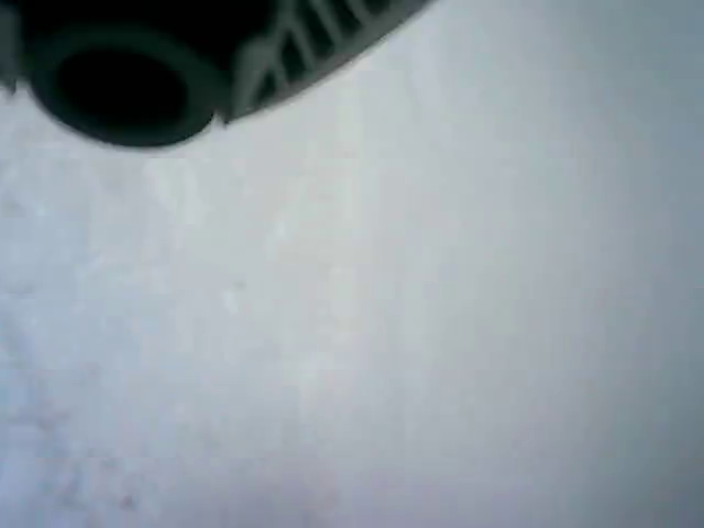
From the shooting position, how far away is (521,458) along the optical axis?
0.26 m

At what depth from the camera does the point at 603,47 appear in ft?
0.64

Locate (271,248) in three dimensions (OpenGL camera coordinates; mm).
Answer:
(-34, 4, -225)

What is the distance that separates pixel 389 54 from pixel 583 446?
0.21 meters

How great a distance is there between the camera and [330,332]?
0.24m

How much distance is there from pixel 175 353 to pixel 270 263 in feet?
0.22

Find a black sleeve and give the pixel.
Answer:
(122, 97)

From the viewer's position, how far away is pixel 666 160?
0.21m

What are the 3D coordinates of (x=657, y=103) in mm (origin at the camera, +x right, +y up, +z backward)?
(125, 61, -200)

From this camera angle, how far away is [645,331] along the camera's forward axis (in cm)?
23.4

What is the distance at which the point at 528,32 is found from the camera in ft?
0.63

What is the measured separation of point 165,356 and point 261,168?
10.6 centimetres

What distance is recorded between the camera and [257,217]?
8.69 inches

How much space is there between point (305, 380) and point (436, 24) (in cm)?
16.9

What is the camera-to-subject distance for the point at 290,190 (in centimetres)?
21.6
